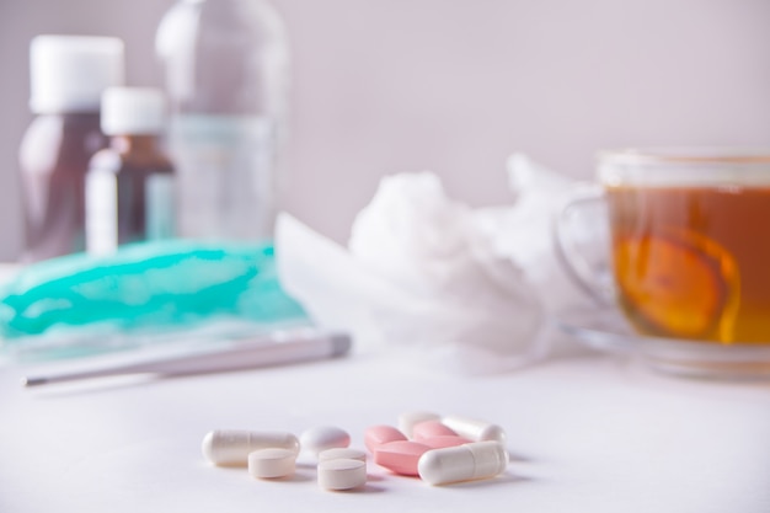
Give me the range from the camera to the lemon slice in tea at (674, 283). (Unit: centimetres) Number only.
46.4

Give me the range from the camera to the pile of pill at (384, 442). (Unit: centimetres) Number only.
38.6

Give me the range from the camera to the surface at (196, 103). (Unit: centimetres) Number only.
65.5

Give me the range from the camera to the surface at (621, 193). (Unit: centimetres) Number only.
47.5

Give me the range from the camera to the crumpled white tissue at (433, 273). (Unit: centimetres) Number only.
50.9

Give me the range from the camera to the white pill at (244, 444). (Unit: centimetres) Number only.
38.1

